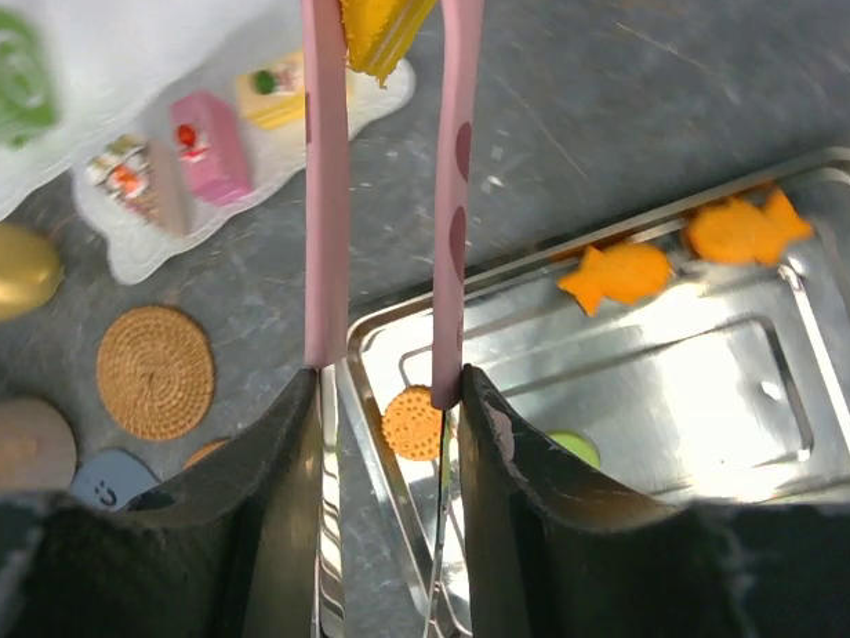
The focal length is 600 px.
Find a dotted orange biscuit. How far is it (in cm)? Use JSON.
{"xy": [413, 420], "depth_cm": 38.7}
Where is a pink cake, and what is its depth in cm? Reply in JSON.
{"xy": [213, 162], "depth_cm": 37.0}
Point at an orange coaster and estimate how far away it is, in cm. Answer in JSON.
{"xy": [156, 369], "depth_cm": 43.4}
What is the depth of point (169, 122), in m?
0.39
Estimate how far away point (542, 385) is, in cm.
38.0
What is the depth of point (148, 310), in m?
0.43
